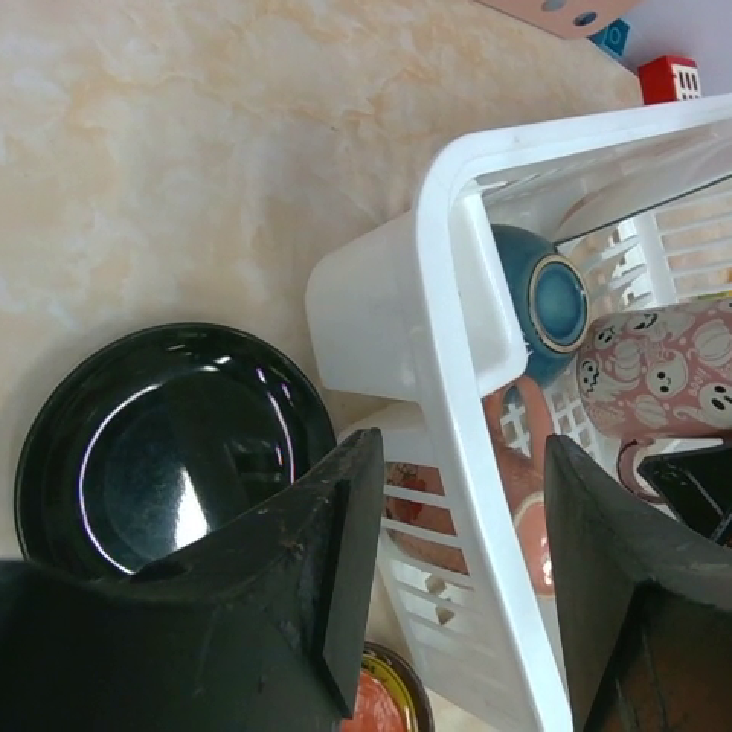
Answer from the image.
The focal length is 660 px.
Gust hitting the pinkish cup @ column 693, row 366 on its outward-facing side: would it move left or right in the photo?
Answer: left
Which vertical line of a 3x3 composition grid lies closer to the dark plate @ column 180, row 427: left or right?
Answer: left
Seen from the wrist camera, if the arm fetches the pinkish cup and brings it back to the gripper's starting point, is the trip out a move to the left?
Answer: no
